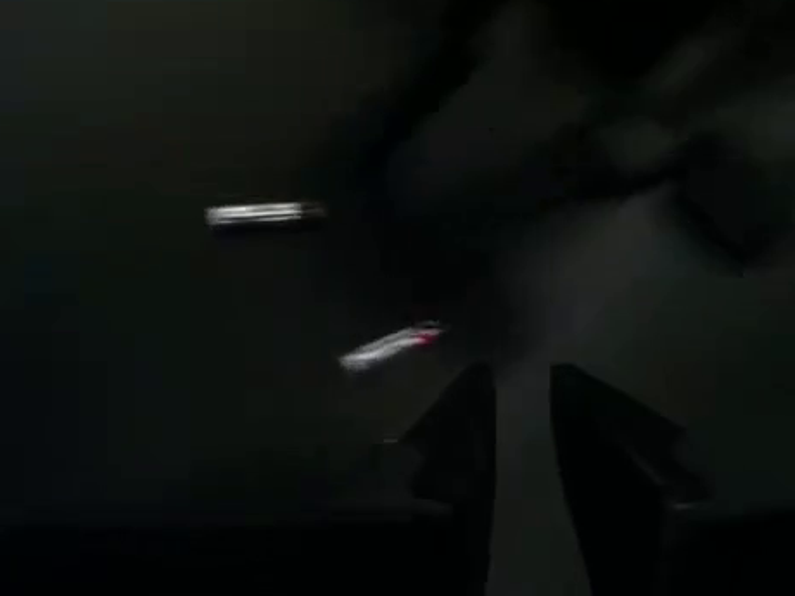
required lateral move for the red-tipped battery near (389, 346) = left
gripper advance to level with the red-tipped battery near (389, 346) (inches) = 4.5
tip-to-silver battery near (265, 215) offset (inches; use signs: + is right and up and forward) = -3.9, 0.2, 5.4
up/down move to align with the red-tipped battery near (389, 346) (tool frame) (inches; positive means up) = -1.8
